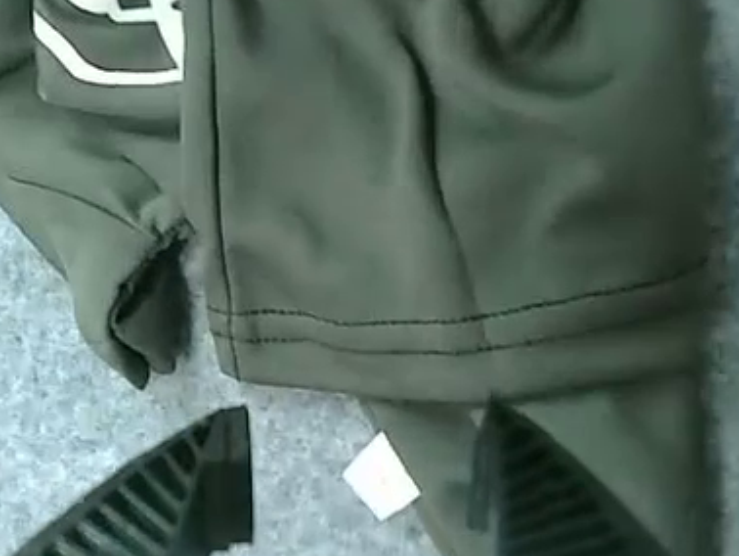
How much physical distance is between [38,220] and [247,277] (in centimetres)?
6.5

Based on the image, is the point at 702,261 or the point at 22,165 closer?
the point at 702,261

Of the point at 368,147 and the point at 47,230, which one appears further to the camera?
the point at 47,230

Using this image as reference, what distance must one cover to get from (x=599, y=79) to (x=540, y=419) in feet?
0.219

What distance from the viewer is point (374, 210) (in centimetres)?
18.9

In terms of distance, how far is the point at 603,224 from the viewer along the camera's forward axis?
17.0cm

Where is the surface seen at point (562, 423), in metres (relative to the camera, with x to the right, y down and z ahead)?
(0.038, 0.029, 0.177)

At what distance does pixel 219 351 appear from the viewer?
20.7 centimetres

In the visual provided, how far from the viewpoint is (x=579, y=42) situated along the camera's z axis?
0.175 metres

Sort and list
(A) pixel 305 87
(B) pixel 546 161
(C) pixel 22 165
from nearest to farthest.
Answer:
(B) pixel 546 161 → (A) pixel 305 87 → (C) pixel 22 165

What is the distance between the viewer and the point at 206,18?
197 mm

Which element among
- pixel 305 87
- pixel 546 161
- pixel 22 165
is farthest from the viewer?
pixel 22 165

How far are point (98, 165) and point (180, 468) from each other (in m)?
0.121

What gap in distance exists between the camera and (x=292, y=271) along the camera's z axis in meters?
0.195

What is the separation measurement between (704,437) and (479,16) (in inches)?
3.73

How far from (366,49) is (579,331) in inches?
2.98

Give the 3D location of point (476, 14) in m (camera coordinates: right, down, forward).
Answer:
(0.021, -0.053, 0.182)

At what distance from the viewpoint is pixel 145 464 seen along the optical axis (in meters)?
0.114

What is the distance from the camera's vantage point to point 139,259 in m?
0.206

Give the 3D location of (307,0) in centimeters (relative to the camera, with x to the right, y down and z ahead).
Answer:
(-1.4, -6.2, 19.7)

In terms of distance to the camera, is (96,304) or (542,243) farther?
(96,304)

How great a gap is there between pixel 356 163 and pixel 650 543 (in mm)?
112

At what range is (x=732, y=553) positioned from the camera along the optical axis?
0.178 meters
